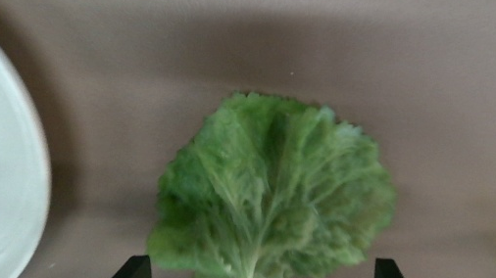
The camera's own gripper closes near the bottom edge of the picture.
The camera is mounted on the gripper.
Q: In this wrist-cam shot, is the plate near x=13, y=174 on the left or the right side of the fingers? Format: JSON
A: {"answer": "left"}
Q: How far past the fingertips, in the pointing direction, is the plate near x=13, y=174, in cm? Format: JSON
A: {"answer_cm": 2.7}
